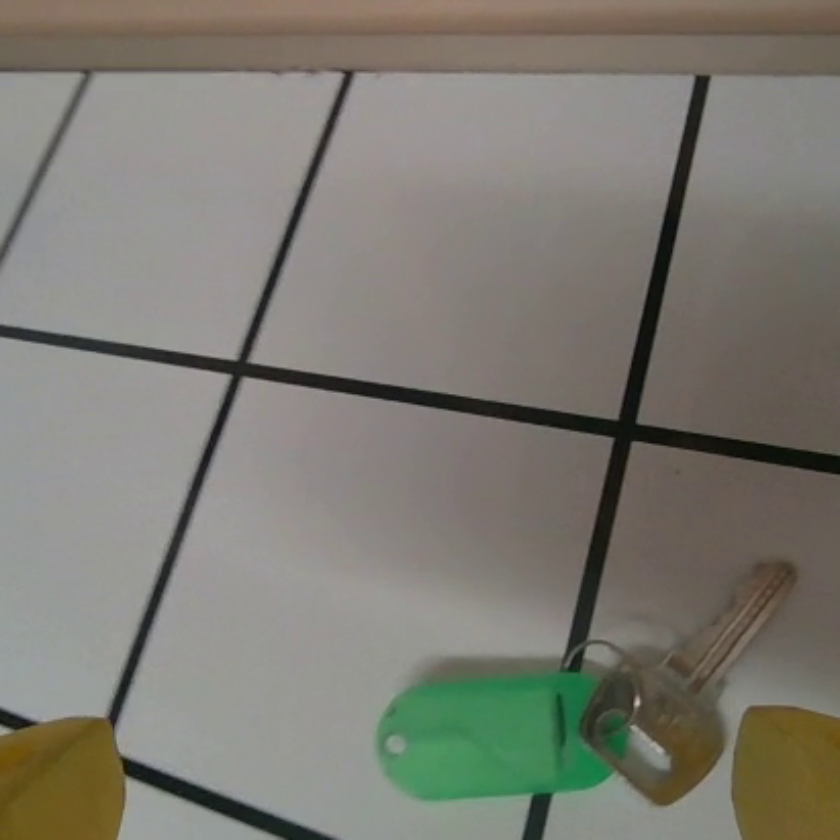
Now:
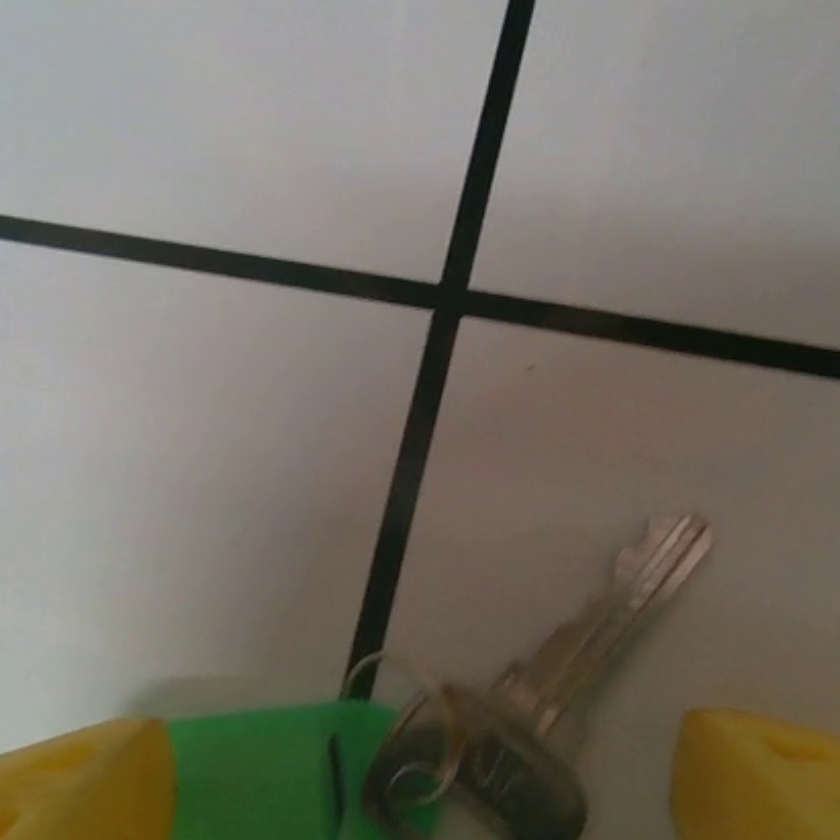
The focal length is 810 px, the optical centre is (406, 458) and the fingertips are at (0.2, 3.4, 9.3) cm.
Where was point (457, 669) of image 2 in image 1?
[638, 653]
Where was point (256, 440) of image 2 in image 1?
[497, 515]
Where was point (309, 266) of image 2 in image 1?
[522, 407]
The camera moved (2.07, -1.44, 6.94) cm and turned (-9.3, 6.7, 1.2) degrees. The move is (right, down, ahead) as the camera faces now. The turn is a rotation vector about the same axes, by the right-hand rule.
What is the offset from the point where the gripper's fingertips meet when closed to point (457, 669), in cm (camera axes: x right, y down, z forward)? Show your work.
Same point in image 1: (638, 653)
Lens distortion: small
With the camera's turn undone = (638, 653) rotated by (9.3, -6.7, -1.2) degrees = (536, 511)
Shift in y = 511 - 669 = -158 px
Pixels from centre = 511 - 458 = 53 px
Depth = (focal length · move down - pixels from centre · move ahead) / shift = (810 · (-1.44) - 53 · 6.94) / (-158) = (-1166.4 - 367.82) / (-158) = -1534.22 / (-158) = 9.7 cm
Right of the camera = (x - centre x) · depth / focal length = (457 - 406) · 9.7 / 810 = 0.6 cm
Down from the camera = (y - centre y) · depth / focal length = (669 - 458) · 9.7 / 810 = 2.5 cm
From the fingertips = (right, down, depth) - fingertips = (0.6, 2.5, 9.7) - (0.2, 3.4, 9.3) = (0.4, -0.9, 0.4) cm
Between the fingers? maybe
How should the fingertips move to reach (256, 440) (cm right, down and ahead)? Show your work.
Same point in image 1: (497, 515)
Lens distortion: small
With the camera's turn undone = (497, 515) rotated by (9.3, -6.7, -1.2) degrees = (402, 382)
Shift in x = 402 - 256 = 146 px
Pixels from centre = 402 - 406 = -4 px
Depth = (focal length · move right - pixels from centre · move ahead) / shift = (810 · 2.07 - (-4) · 6.94) / 146 = (1676.7 - (-27.76)) / 146 = 1704.46 / 146 = 11.7 cm
Right of the camera = (x - centre x) · depth / focal length = (256 - 406) · 11.7 / 810 = -2.2 cm
Down from the camera = (y - centre y) · depth / focal length = (440 - 458) · 11.7 / 810 = -0.3 cm
From the fingertips = (right, down, depth) - fingertips = (-2.2, -0.3, 11.7) - (0.2, 3.4, 9.3) = (-2.4, -3.7, 2.4) cm
Between the fingers? no
